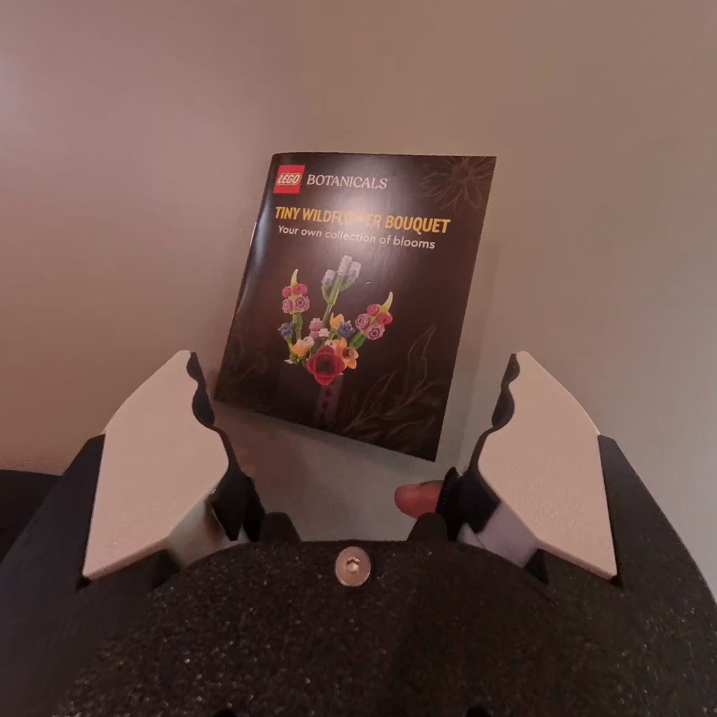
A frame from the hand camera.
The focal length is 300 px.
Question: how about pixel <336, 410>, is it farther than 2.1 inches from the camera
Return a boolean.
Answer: True

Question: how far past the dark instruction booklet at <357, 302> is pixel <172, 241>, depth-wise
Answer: Around 0.9 inches deeper.

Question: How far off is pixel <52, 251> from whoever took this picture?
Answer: Estimated at 5.8 inches.

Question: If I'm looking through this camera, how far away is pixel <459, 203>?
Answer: I'd estimate 4.6 inches.

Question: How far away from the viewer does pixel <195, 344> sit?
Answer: I'd estimate 5.7 inches.

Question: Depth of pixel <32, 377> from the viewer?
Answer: Looks like 5.6 inches.

